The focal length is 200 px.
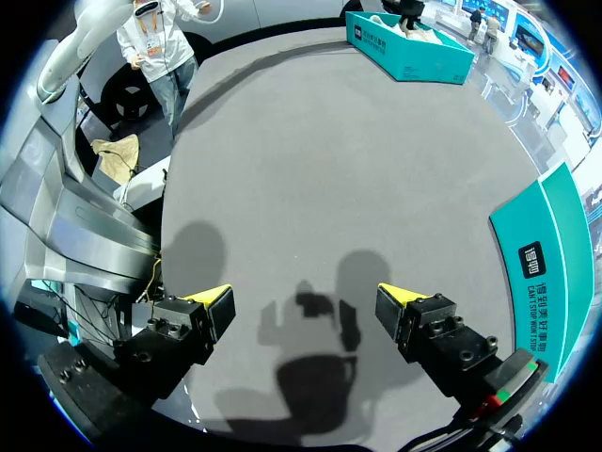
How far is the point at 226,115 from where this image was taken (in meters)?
0.422

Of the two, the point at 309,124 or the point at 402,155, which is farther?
the point at 309,124

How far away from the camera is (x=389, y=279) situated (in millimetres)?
248

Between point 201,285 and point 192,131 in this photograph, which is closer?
point 201,285

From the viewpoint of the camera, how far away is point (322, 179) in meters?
0.318

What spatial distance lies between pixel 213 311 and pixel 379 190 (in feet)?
0.933

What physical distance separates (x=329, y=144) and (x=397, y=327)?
32.4cm

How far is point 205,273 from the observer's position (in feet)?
0.932

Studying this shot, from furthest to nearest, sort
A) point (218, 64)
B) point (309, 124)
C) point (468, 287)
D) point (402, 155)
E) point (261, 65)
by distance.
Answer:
point (218, 64)
point (261, 65)
point (309, 124)
point (402, 155)
point (468, 287)

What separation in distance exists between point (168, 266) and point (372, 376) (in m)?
0.380

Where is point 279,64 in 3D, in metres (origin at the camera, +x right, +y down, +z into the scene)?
(-0.081, -0.487, 0.497)

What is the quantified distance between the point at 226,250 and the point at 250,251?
0.043 meters

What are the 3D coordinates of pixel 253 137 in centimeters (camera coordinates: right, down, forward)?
(-10.6, -16.4, 37.6)

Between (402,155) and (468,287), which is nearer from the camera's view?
(468,287)

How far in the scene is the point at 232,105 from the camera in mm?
434

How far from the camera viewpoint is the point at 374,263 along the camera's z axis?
0.260 metres

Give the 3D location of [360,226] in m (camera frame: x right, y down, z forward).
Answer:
(0.081, 0.014, 0.282)

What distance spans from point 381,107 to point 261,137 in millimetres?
266

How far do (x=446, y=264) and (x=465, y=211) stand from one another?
105 mm

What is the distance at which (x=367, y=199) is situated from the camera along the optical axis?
295 mm

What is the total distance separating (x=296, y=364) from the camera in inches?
8.64

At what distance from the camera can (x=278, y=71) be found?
0.476 metres

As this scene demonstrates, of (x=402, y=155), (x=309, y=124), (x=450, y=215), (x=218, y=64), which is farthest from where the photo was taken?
(x=218, y=64)
